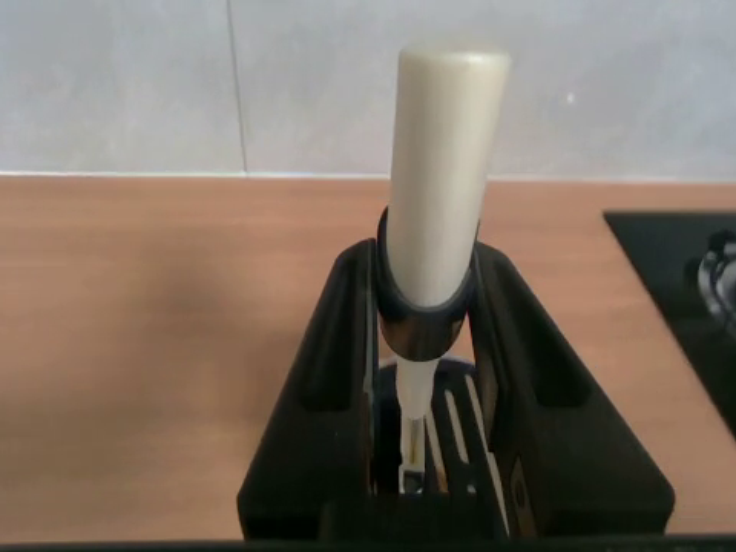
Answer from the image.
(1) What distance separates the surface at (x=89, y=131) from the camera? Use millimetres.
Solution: 594 mm, roughly.
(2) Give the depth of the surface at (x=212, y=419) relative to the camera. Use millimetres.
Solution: Maybe 432 mm.
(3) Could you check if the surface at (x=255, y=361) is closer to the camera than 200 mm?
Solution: No.
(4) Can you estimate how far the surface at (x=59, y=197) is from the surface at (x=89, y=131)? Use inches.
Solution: The distance is about 3 in.
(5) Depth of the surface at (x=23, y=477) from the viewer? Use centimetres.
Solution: 38 cm from the camera.
